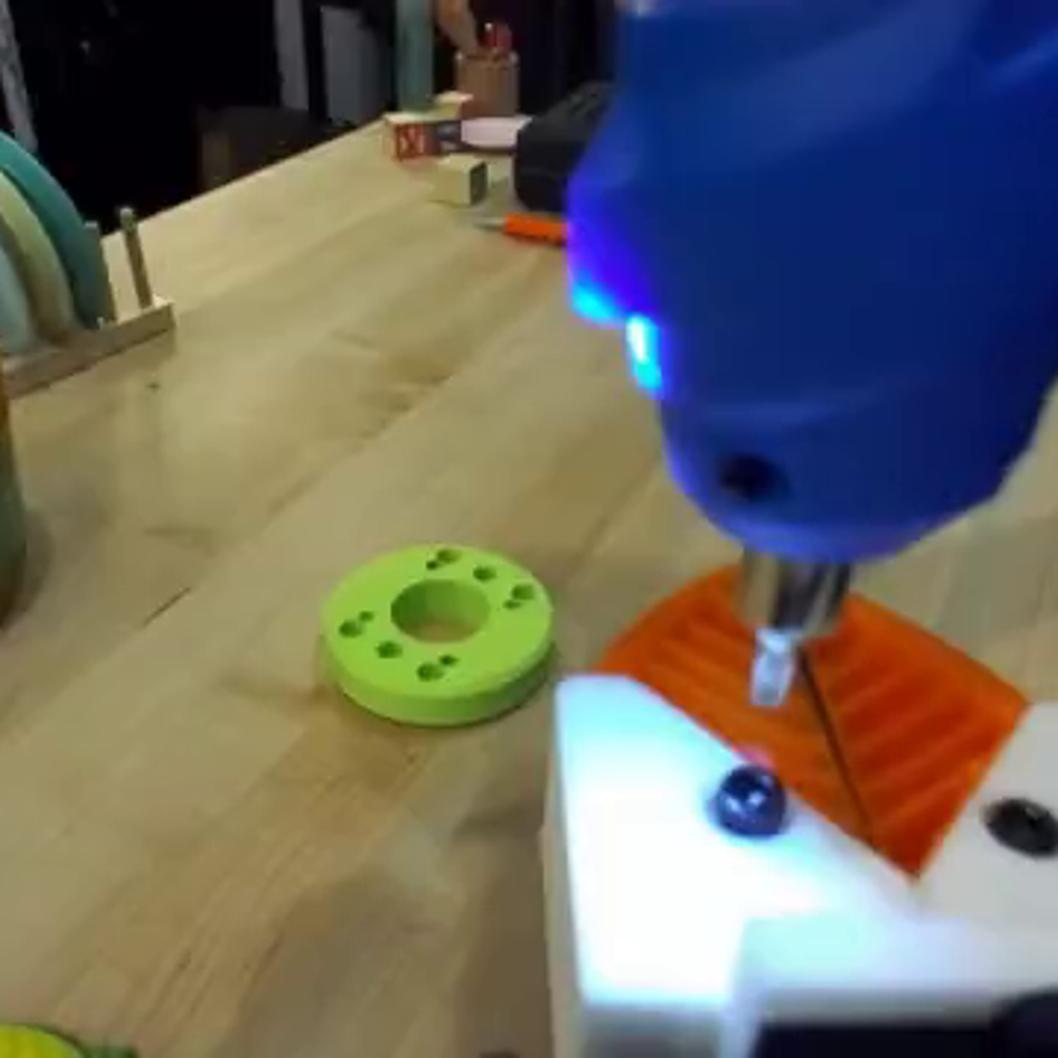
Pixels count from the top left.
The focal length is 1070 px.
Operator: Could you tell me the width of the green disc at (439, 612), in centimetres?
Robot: That'd be about 8.6 centimetres.
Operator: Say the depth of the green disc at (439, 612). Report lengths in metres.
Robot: I'd estimate 0.430 metres.
